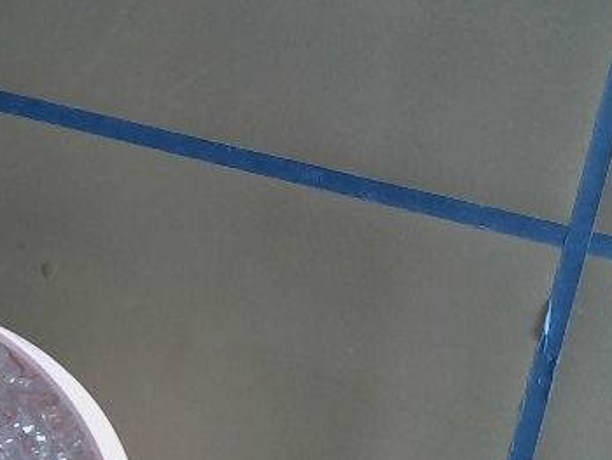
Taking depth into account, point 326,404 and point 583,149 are 16.3 cm apart.
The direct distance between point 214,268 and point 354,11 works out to 13.6 cm.
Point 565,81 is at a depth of 37.1 cm.
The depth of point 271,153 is 38.1 cm.
